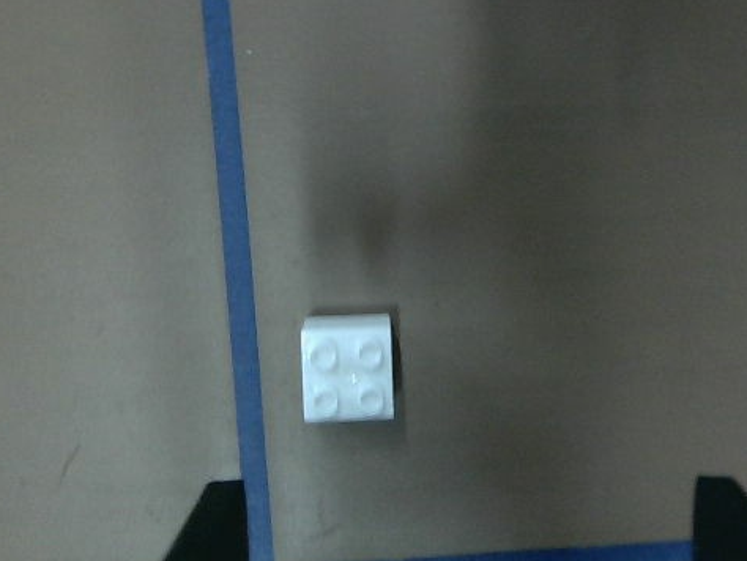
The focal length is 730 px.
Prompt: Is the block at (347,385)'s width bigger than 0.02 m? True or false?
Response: true

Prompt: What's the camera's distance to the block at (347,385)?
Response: approx. 0.261 m

